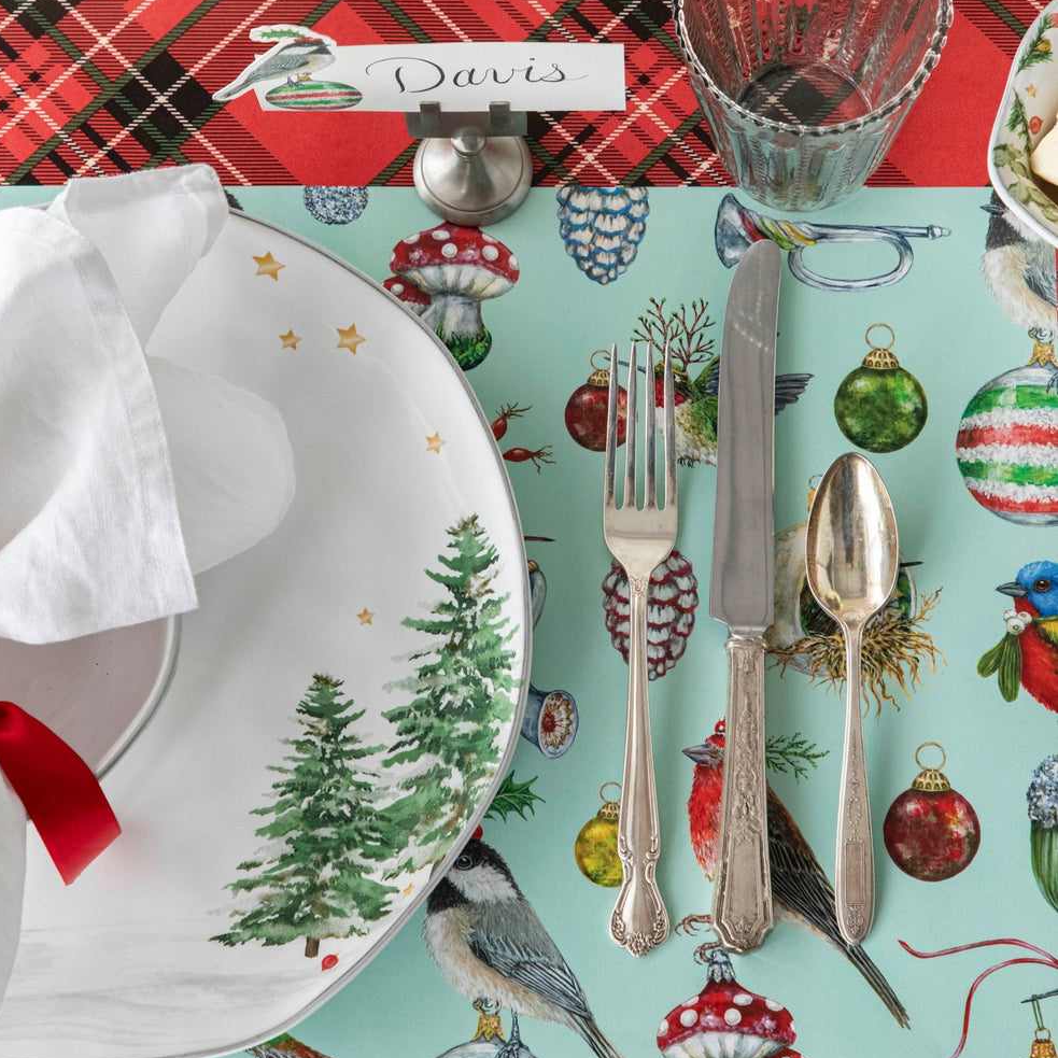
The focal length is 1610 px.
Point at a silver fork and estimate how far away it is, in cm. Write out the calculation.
Location: (640, 561)
Opposite edges: (635, 342), (640, 954)
Apparent size = √((640 − 635)² + (954 − 342)²) = 612 px
Physical size ≈ 19.7 cm
Distance from the camera = focal length × physical size / apparent size = 1610 × 19.7 / 612 = 51.8 cm
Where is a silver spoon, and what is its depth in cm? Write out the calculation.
Location: (854, 602)
Opposite edges: (849, 453), (854, 943)
Apparent size = √((854 − 849)² + (943 − 453)²) = 490 px
Physical size ≈ 16.1 cm
Distance from the camera = focal length × physical size / apparent size = 1610 × 16.1 / 490 = 52.9 cm
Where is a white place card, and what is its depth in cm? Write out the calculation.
Location: (427, 74)
Opposite edges: (221, 88), (622, 78)
Apparent size = √((622 − 221)² + (88 − 78)²) = 401 px
Physical size ≈ 12.6 cm
Distance from the camera = focal length × physical size / apparent size = 1610 × 12.6 / 401 = 50.6 cm
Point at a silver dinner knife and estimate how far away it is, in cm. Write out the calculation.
Location: (745, 589)
Opposite edges: (738, 950), (750, 245)
Apparent size = √((750 − 738)² + (950 − 245)²) = 705 px
Physical size ≈ 23.1 cm
Distance from the camera = focal length × physical size / apparent size = 1610 × 23.1 / 705 = 52.8 cm
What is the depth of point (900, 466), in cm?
55.1
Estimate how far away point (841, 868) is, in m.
0.51
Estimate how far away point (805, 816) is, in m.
0.52
